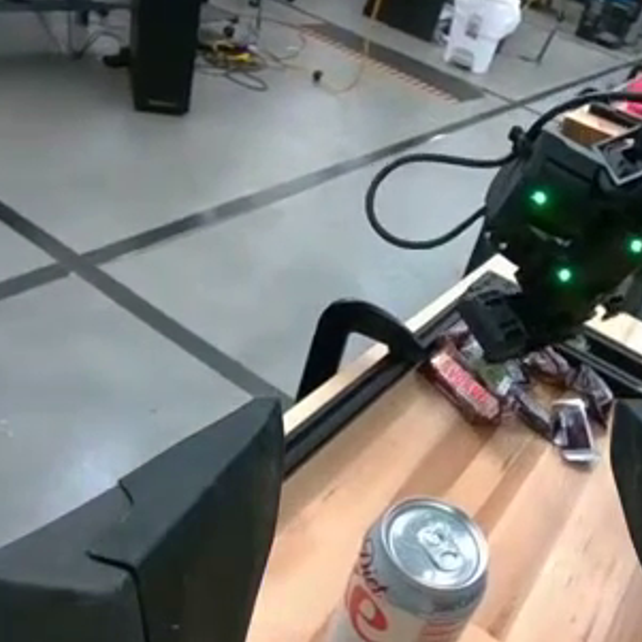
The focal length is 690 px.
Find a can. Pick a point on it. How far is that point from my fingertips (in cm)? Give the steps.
Where the fingertips would meet: at (456, 436), depth: about 11.0 cm
Can: at (419, 574), depth: about 32.3 cm
Ahead = object depth - fingertip depth = 32.3 - 11.0 = 21.3 cm
Right of the fingertips: about 0.2 cm
Down from the fingertips: about 10.3 cm
Straight-line distance = sqrt(ahead^2 + right^2 + down^2) = sqrt(21.3^2 + 0.2^2 + 10.3^2) = 23.7 cm
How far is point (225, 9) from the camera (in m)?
4.744
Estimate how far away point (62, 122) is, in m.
2.905
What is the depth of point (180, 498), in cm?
7.1
